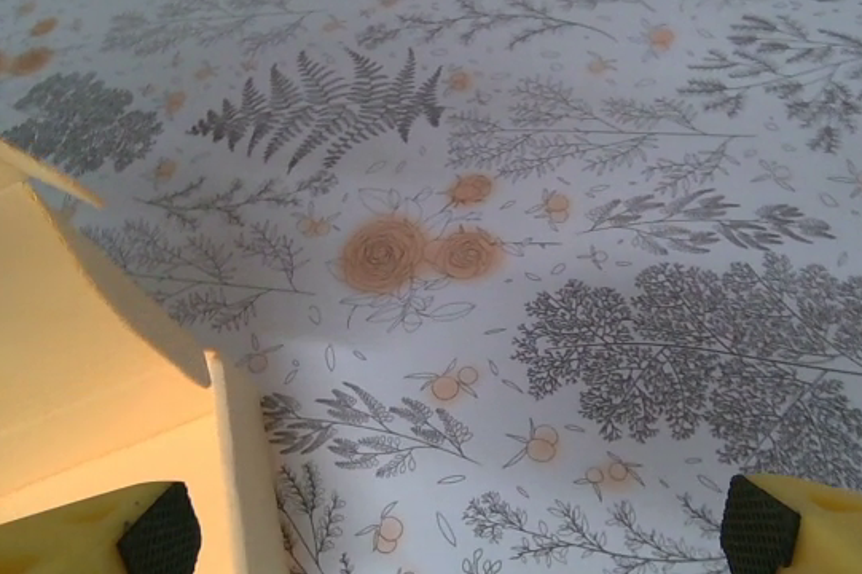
(1) Operator check: the paper box at pixel column 78, row 394 left or right of TCP? Answer in a sentence.
Solution: For the paper box at pixel column 78, row 394, it's left.
(2) Ignoring left-right and up-down, how far ahead of the fingers along the gripper's axis is the paper box at pixel column 78, row 394? Tell me briefly.
Solution: Around 0.12 m forward.
